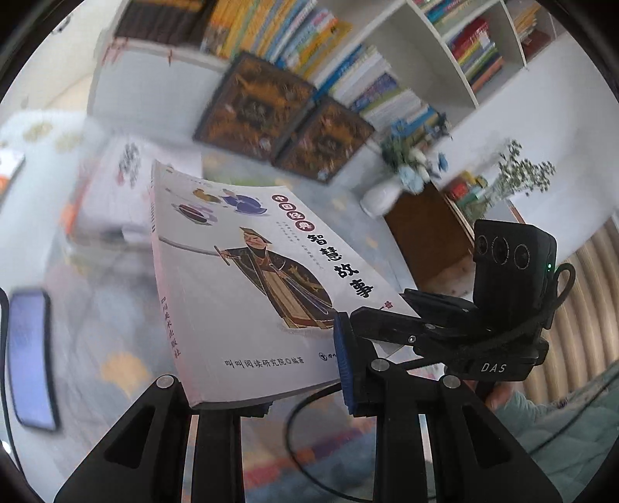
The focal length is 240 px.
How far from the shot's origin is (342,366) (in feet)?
0.28

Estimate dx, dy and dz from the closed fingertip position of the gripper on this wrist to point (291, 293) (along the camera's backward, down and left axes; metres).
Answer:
(-0.009, -0.013, 0.008)

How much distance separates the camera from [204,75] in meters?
0.35

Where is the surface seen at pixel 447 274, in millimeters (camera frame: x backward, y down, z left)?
(-715, 59, -485)

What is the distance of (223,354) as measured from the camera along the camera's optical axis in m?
0.08

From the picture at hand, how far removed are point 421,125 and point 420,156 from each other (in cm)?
13.0

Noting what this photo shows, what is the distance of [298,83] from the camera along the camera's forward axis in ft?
1.35

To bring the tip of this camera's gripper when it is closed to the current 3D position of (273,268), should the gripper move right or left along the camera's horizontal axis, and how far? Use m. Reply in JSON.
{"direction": "left", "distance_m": 0.021}

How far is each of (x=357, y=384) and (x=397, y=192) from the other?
29.39 inches

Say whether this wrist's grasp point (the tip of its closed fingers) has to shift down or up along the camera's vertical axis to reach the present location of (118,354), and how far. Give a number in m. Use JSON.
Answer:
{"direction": "down", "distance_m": 0.070}

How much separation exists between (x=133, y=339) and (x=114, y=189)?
18.6cm

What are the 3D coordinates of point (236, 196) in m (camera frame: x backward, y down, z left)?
(-0.214, -0.058, 0.066)

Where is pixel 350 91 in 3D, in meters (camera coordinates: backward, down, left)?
(-0.518, -0.446, -0.119)

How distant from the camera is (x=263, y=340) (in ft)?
0.33

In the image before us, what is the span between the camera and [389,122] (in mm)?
622

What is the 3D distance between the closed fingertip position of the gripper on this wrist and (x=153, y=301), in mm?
217

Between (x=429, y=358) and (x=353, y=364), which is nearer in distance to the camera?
(x=353, y=364)

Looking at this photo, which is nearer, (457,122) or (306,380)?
(306,380)

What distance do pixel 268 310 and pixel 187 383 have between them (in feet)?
0.20

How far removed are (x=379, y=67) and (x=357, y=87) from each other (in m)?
0.09

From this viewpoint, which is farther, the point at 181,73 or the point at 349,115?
the point at 349,115

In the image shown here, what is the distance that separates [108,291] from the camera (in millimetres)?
206

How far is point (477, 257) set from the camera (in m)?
0.17

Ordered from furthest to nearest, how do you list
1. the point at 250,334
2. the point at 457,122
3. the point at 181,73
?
the point at 457,122 → the point at 181,73 → the point at 250,334

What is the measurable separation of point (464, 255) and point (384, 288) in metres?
0.62

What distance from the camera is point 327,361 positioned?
10.7 centimetres

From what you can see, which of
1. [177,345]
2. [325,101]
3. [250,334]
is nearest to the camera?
[177,345]
